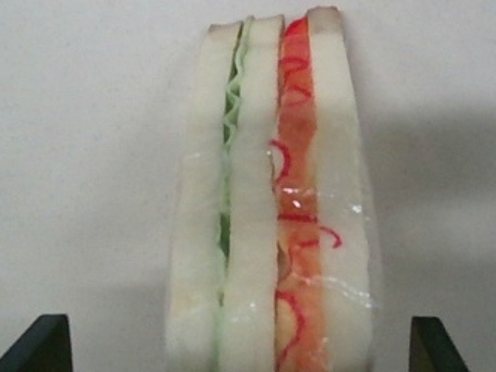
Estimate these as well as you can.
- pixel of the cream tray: Not found
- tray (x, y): Tray not found
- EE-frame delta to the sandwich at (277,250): Right: 1 centimeter, up: 3 centimeters and back: 2 centimeters
